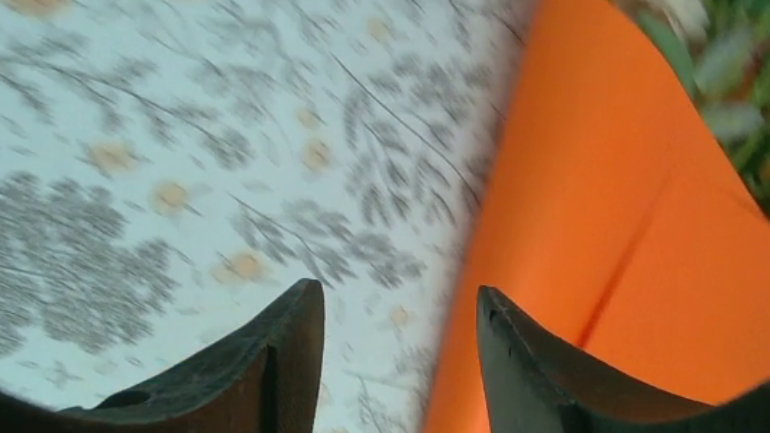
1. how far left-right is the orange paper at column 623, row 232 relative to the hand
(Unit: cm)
Best guess: 11.8 cm to the right.
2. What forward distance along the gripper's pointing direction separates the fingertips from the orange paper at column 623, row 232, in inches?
Roughly 4.3 in.
